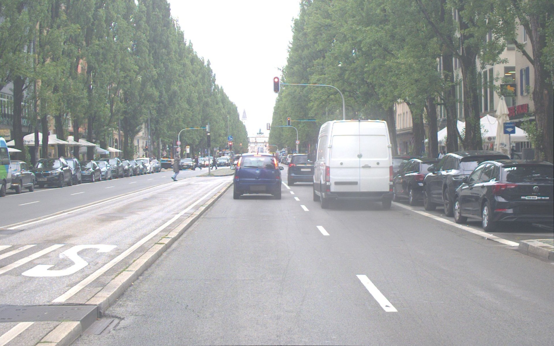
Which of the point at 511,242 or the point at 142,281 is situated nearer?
the point at 142,281

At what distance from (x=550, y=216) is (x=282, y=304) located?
1020 cm

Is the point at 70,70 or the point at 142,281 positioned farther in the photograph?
the point at 70,70

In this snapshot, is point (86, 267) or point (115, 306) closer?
point (115, 306)

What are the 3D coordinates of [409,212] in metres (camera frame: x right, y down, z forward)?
(3.58, 1.14, 26.27)

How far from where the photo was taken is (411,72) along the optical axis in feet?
167

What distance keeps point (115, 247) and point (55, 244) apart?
1069mm

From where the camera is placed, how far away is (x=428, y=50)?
4640 cm

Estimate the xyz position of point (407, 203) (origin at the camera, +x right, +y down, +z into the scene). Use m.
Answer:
(4.18, 1.05, 31.11)

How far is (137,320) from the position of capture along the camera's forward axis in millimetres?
9160

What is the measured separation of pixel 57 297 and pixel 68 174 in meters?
45.1

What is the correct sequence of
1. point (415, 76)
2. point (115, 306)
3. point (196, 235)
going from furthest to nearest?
point (415, 76), point (196, 235), point (115, 306)

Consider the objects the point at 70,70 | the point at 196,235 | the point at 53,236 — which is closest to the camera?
the point at 53,236

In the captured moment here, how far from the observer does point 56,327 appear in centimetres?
814

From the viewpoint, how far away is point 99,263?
12681mm

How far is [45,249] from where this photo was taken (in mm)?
14786

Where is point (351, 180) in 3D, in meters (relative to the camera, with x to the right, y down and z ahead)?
(2.10, 0.31, 27.30)

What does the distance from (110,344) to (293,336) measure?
5.10 feet

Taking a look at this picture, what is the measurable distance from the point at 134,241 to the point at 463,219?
8855 millimetres

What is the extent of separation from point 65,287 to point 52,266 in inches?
76.1

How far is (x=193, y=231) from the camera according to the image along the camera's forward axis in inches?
758

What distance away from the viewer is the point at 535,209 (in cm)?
1907

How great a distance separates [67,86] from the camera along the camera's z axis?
7558cm
